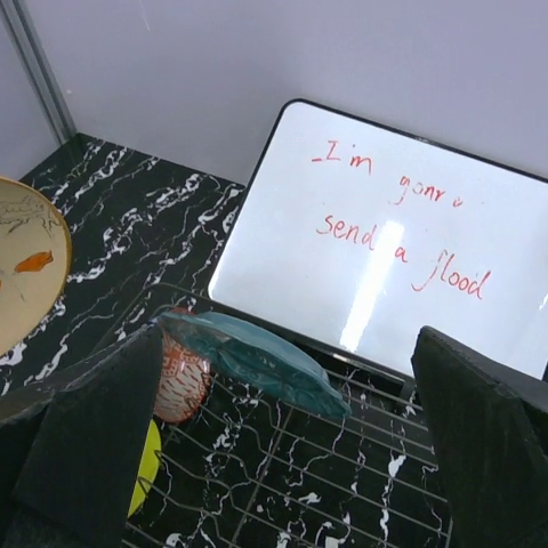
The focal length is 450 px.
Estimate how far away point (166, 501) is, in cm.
46.3
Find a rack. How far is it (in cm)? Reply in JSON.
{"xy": [259, 473], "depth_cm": 48.2}
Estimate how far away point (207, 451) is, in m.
0.49
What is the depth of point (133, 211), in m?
0.72
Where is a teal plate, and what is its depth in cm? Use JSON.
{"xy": [280, 376], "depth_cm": 48.7}
